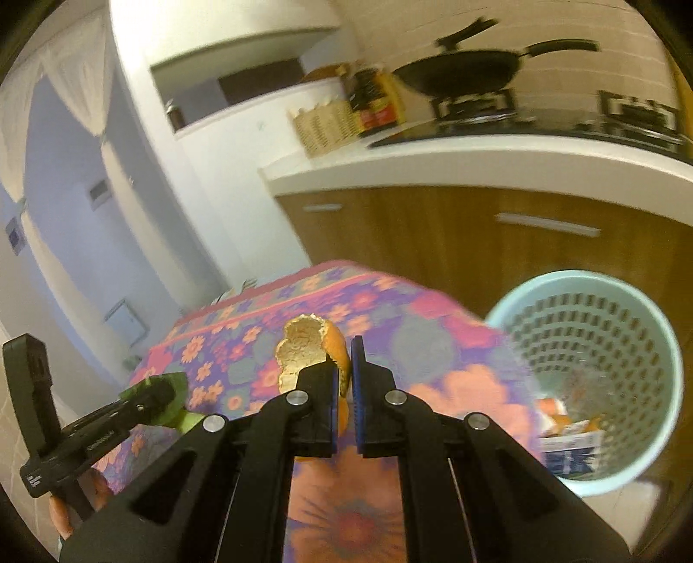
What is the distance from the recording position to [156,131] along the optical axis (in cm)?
46.9

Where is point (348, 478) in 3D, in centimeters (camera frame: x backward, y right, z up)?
(-14.5, 0.2, -13.3)

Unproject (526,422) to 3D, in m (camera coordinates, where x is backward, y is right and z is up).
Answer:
(-0.132, 0.124, -0.096)

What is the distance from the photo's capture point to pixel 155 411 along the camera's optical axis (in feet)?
0.530

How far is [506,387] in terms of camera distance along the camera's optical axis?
155 millimetres

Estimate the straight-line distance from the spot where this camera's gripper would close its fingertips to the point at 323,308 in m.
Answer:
0.182

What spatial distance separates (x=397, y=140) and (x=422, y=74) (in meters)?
0.170

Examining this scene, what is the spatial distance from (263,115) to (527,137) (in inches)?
27.43

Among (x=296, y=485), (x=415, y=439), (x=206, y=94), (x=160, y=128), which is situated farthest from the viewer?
(x=206, y=94)

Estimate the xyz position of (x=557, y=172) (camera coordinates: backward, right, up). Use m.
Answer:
(-0.202, 0.230, 0.119)

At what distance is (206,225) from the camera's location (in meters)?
0.632

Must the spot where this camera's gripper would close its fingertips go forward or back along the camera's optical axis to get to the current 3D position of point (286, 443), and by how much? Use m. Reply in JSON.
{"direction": "back", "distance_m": 0.067}

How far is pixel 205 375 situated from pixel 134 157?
915mm

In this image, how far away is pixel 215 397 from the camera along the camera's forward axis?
255 mm

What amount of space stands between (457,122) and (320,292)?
1.437 feet

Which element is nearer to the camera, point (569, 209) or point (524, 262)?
point (569, 209)

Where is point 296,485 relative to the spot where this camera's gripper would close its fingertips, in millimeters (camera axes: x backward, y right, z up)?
(-21, -37, -112)

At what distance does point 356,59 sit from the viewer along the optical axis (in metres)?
0.803

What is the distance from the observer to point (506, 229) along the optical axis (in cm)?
31.9

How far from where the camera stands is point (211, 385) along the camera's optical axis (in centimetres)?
27.3

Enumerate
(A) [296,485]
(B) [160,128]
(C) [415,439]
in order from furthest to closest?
(B) [160,128], (A) [296,485], (C) [415,439]

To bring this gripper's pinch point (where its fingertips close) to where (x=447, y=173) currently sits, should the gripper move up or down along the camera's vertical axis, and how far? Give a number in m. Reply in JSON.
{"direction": "up", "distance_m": 0.182}

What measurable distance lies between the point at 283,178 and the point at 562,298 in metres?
0.650

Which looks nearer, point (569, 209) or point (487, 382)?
point (487, 382)

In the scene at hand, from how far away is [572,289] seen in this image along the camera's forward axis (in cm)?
25.6

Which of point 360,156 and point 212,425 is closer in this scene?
point 212,425

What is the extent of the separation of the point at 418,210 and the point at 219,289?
92.3cm
